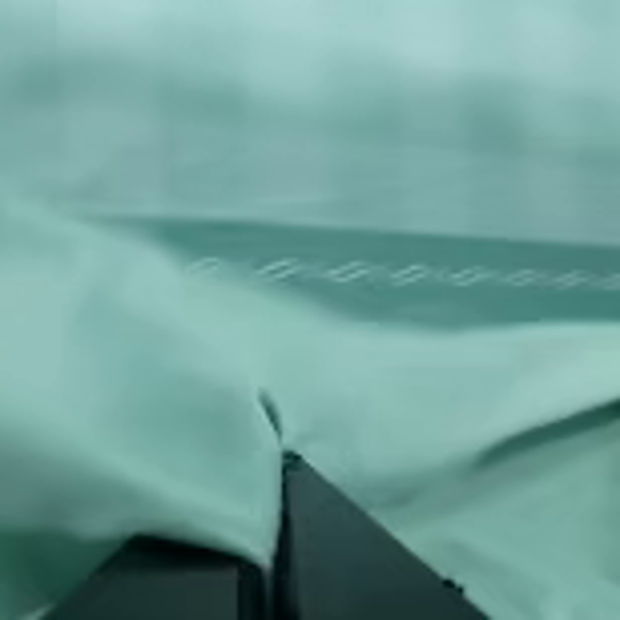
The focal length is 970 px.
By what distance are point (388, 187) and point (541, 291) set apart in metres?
0.11

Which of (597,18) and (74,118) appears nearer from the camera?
(74,118)

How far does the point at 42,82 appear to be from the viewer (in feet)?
1.17

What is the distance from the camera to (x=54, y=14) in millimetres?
363

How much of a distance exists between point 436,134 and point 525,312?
0.326 feet

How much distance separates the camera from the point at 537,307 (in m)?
0.49

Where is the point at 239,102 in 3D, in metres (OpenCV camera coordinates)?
(-0.029, -0.086, 0.403)

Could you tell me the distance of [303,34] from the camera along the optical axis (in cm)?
42.5

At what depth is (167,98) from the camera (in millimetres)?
384

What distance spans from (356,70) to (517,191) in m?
0.11

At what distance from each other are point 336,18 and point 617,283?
0.701 ft

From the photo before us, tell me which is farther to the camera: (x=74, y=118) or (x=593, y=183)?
(x=593, y=183)

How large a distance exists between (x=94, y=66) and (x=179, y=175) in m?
0.05

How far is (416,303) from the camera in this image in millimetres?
447

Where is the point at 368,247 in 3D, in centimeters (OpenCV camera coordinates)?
(2.6, -2.8, 43.3)

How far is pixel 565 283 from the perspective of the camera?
0.50 m

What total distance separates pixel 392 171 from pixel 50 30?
163 mm

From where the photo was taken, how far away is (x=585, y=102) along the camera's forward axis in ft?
1.71

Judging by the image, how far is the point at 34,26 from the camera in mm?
358

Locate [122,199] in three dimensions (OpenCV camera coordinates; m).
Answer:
(-0.072, -0.042, 0.370)
